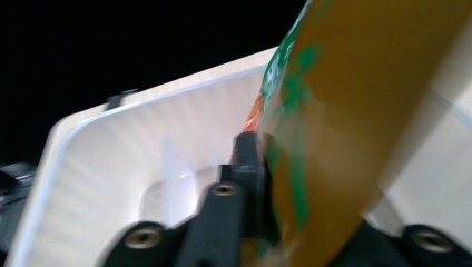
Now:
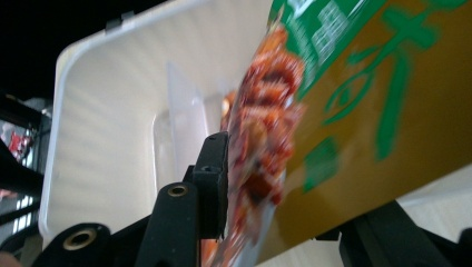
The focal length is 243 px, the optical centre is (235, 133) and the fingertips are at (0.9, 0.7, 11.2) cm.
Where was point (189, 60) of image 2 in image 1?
[185, 134]
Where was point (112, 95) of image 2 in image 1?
[106, 165]
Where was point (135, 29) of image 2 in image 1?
[137, 105]
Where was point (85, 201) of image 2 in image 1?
out of view
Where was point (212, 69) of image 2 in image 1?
[205, 143]
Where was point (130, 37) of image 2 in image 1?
[132, 112]
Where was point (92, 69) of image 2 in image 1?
[91, 140]
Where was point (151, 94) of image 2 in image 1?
[144, 165]
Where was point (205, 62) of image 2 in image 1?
[199, 137]
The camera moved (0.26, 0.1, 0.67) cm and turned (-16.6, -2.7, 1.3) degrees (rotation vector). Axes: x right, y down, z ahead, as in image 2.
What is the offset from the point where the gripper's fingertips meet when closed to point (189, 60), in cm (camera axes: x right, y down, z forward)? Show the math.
Same point in image 1: (185, 134)
Lens distortion: small
Corrected for the turn = (185, 134) rotated by (16.6, 2.7, -1.3) degrees = (194, 63)
Parallax in x = 194 - 189 = 5 px, too small to triangulate
Depth ≈ 18.7 cm
Right of the camera = (x - centre x) * depth / focal length = (189 - 235) * 18.7 / 243 = -3.5 cm
Down from the camera = (y - centre y) * depth / focal length = (60 - 133) * 18.7 / 243 = -5.6 cm
From the fingertips = (right, down, depth) - fingertips = (-3.5, -5.6, 18.7) - (0.9, 0.7, 11.2) = (-4.4, -6.3, 7.5) cm
Is that point where the fingertips would close? no
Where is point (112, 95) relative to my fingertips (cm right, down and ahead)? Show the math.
Same point in image 1: (106, 165)
Lens distortion: small
Corrected for the turn = (106, 165) rotated by (16.6, 2.7, -1.3) degrees = (120, 97)
Parallax in x = 120 - 112 = 8 px, too small to triangulate
Depth ≈ 18.5 cm
Right of the camera = (x - centre x) * depth / focal length = (112 - 235) * 18.5 / 243 = -9.4 cm
Down from the camera = (y - centre y) * depth / focal length = (95 - 133) * 18.5 / 243 = -2.9 cm
From the fingertips = (right, down, depth) - fingertips = (-9.4, -2.9, 18.5) - (0.9, 0.7, 11.2) = (-10.3, -3.6, 7.3) cm
Is that point where the fingertips would close? no
